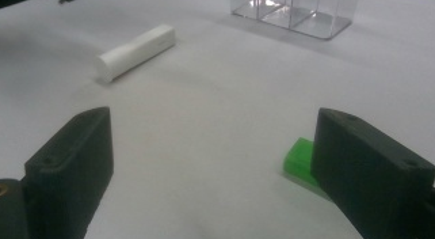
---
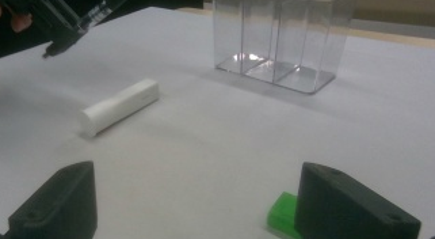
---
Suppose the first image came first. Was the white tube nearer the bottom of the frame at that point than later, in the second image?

no

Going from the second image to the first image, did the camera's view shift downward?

yes

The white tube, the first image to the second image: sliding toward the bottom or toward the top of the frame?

toward the bottom

